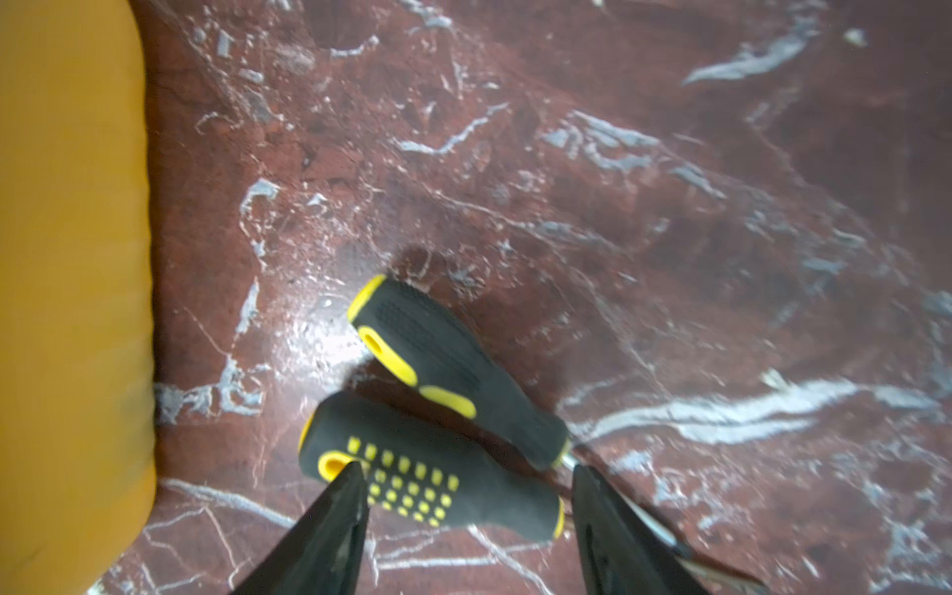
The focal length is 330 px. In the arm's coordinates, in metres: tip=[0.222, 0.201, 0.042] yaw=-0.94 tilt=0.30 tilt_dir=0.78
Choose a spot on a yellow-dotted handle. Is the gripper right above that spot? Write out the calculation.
Yellow-dotted handle: at (429, 485)
Spot straight below the gripper: (472, 437)
Gap right in the picture: about -0.014 m
Gap up in the picture: about -0.009 m
Picture right, in the arm's axes = (cos(yaw), sin(yaw)) = (cos(-0.94), sin(-0.94)) = (0.590, -0.808)
Picture up, in the arm's axes = (-sin(yaw), cos(yaw)) = (0.808, 0.590)
Move = gap right * picture right + gap up * picture up = -0.014 * (0.590, -0.808) + (-0.009) * (0.808, 0.590) = (-0.016, 0.006) m
Target = tip + move = (0.222, 0.201) + (-0.016, 0.006) = (0.206, 0.207) m
Length of the move = sqrt((-0.016)^2 + 0.006^2) = 0.017 m
Lined up (within 0.02 m)? 0.017 < 0.02, so yes
